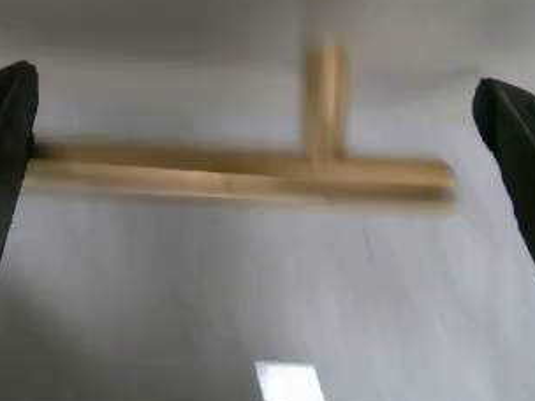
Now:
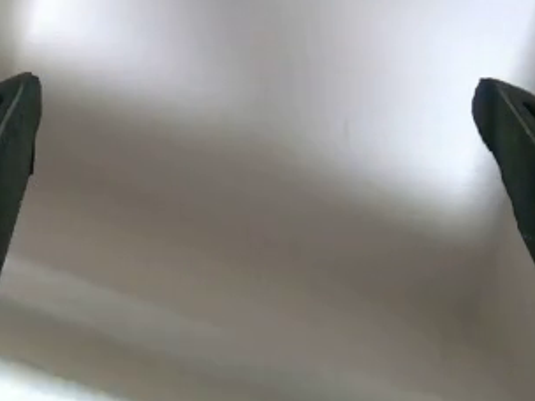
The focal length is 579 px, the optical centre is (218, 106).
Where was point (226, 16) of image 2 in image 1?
out of view
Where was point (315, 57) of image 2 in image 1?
out of view
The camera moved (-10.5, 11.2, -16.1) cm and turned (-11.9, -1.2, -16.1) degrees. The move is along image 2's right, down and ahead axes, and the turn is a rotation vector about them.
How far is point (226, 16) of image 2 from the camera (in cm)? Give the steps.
Match in image 1: out of view, so can't triangulate
Estimated depth ≈ 35.5 cm
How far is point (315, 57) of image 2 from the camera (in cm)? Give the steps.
Match in image 1: out of view, so can't triangulate
Estimated depth ≈ 35.5 cm
